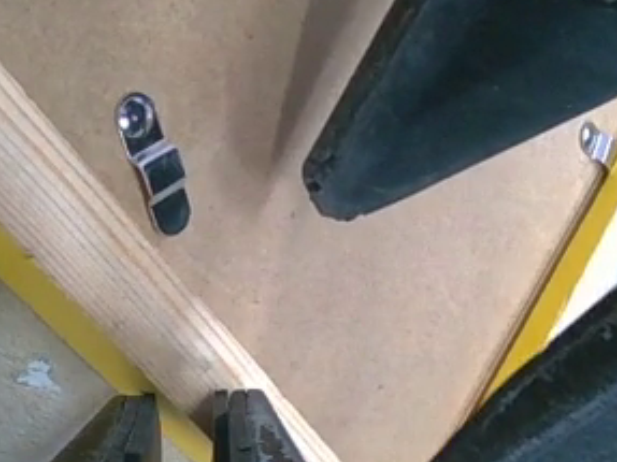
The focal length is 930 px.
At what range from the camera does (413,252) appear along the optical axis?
0.644ft

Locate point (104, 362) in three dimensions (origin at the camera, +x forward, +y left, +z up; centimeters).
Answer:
(14.4, 3.3, -2.1)

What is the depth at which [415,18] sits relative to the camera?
13.0cm

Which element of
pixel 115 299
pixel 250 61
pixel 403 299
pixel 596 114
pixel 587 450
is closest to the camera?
pixel 587 450

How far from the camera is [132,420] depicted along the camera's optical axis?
4.92 inches

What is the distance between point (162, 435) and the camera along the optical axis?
0.160 m

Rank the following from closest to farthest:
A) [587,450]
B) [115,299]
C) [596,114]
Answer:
[587,450]
[115,299]
[596,114]

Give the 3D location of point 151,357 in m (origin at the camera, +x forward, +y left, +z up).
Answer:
(0.137, 0.024, -0.019)

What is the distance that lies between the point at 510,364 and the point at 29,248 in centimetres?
14.0

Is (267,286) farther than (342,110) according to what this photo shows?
Yes

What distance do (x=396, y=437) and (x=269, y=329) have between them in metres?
0.050

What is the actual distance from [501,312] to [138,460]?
0.129 meters

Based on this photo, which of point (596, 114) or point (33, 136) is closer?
point (33, 136)

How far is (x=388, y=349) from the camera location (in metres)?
0.195

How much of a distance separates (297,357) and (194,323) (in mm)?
36

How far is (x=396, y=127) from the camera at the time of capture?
142 mm

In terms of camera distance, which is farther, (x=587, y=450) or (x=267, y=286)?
(x=267, y=286)

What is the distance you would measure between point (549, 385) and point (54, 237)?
6.5 cm

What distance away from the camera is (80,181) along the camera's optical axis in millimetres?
124

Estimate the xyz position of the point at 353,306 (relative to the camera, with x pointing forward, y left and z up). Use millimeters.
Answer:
(184, -9, -15)

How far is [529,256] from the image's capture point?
231mm

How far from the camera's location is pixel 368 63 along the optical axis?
5.49 inches

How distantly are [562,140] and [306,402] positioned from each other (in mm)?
101
